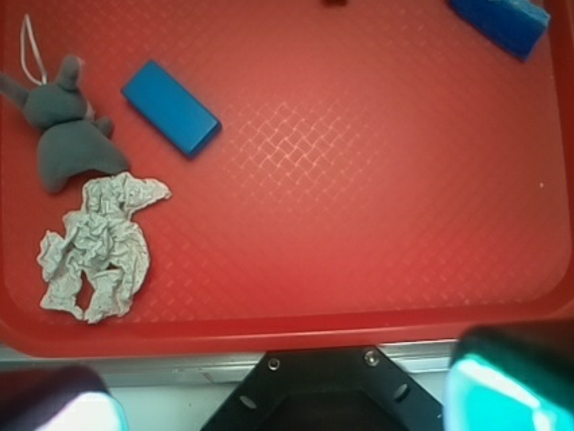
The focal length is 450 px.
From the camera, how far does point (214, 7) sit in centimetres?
30.5

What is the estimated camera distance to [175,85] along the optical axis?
28.9cm

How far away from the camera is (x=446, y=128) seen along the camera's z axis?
0.968ft

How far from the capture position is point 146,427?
27.8 centimetres

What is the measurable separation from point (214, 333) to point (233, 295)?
0.027 meters

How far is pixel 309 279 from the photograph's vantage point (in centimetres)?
28.5

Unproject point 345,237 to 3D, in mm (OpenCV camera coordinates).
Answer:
(38, 14, 288)

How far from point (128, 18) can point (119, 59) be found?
0.099 ft

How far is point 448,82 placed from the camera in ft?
0.978

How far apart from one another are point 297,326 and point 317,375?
0.032m

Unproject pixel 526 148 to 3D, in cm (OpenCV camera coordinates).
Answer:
(16.0, -4.5, 29.3)

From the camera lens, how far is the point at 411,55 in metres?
0.300

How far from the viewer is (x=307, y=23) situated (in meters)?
0.303

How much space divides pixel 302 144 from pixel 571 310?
7.97 inches

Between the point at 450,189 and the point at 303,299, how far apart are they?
12.1 centimetres

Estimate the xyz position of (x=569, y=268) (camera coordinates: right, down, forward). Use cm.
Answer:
(18.6, 3.5, 28.3)

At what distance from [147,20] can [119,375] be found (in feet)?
0.781

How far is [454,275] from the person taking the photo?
28.5cm
